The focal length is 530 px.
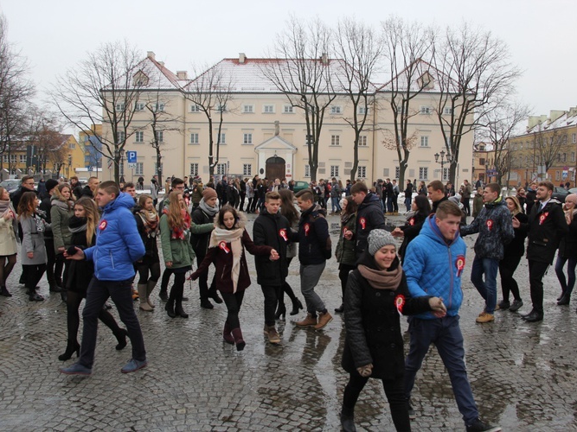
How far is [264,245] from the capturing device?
6457 millimetres

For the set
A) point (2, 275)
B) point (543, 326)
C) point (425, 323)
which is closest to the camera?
point (425, 323)

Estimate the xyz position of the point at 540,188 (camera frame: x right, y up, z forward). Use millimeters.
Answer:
(3814, 413, 8019)

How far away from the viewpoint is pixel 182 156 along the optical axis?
64863mm

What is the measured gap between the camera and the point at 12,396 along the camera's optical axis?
4.95 m

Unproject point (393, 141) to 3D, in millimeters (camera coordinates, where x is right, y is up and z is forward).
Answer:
(11973, 8566, 60541)

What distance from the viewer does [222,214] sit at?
6.40 meters

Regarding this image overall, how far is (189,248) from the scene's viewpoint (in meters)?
8.05

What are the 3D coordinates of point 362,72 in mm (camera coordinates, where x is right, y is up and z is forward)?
(5879, 11522, 42317)

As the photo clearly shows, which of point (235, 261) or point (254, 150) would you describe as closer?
point (235, 261)

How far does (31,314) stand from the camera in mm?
7809

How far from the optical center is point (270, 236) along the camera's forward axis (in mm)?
6621

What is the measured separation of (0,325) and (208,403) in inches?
159

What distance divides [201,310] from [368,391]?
367 centimetres

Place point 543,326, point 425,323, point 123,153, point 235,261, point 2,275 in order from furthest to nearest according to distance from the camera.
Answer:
1. point 123,153
2. point 2,275
3. point 543,326
4. point 235,261
5. point 425,323

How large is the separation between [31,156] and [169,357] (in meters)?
25.3

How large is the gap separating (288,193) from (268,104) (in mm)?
58444

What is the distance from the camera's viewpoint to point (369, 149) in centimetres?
6488

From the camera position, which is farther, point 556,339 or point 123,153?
point 123,153

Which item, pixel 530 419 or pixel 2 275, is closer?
pixel 530 419

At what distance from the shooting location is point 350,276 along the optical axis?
13.3 feet

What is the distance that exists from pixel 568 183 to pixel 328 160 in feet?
100

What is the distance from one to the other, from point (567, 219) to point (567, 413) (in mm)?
5593
